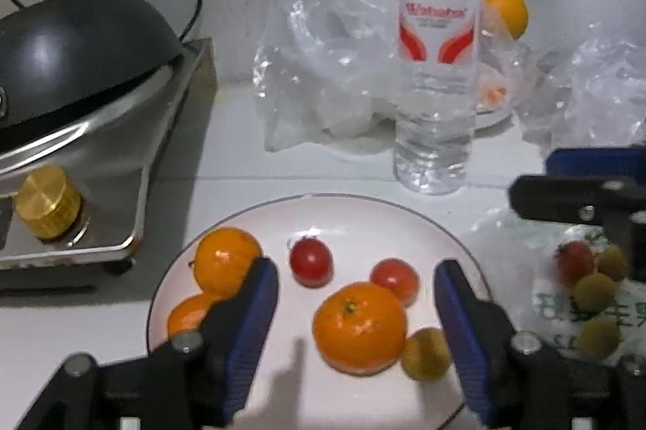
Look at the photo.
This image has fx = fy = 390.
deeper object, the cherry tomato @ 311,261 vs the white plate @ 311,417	cherry tomato
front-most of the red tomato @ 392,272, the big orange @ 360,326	big orange
